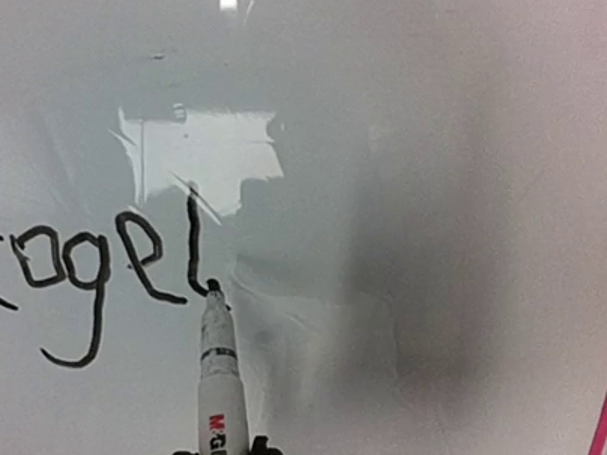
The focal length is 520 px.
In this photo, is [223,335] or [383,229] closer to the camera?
[223,335]

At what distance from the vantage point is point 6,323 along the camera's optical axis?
0.549 feet

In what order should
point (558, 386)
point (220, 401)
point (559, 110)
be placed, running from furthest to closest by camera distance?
point (558, 386)
point (559, 110)
point (220, 401)

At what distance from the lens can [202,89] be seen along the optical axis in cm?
14.3

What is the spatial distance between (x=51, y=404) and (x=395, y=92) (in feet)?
0.549

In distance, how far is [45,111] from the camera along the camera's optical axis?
14.5 centimetres

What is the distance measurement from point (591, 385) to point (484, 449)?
0.047 m

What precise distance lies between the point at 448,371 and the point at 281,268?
0.068 m

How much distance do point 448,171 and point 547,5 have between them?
6.0 cm

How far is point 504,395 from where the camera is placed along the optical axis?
0.560 feet

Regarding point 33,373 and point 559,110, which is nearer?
point 559,110

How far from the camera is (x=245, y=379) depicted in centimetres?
17.0

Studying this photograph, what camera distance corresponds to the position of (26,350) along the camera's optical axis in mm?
170

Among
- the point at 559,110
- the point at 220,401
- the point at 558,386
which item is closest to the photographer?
the point at 220,401

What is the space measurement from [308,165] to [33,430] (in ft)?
0.503

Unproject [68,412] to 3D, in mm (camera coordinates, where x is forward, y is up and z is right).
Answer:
(177, -73, -89)

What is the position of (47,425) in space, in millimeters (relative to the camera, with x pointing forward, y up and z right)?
(180, -81, -101)

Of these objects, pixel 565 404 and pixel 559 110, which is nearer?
pixel 559 110

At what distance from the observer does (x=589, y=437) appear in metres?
0.177

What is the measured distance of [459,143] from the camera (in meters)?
0.147

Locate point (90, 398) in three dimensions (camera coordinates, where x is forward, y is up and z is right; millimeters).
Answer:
(175, -65, -78)

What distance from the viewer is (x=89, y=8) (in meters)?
0.134

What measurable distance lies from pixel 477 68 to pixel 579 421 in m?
0.137
